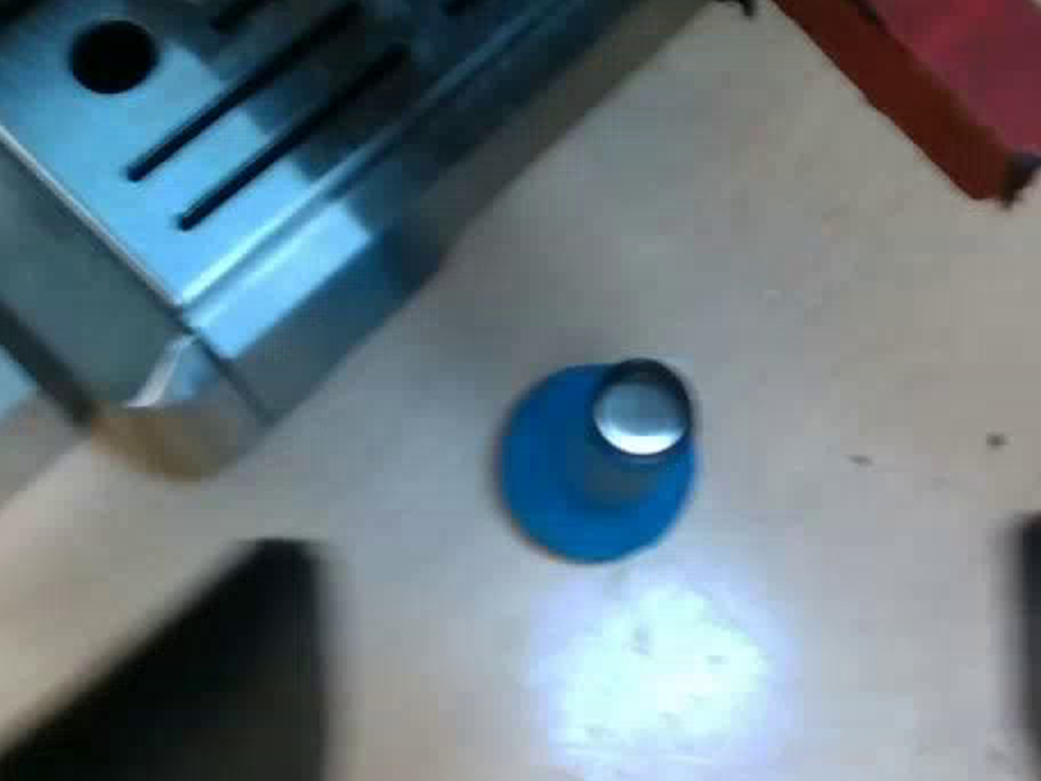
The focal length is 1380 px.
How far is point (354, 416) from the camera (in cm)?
35.2
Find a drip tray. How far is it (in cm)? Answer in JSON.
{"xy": [233, 131], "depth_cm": 30.9}
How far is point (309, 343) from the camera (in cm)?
32.2
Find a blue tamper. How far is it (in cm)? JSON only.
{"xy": [599, 462], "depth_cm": 29.7}
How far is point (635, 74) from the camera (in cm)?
39.3
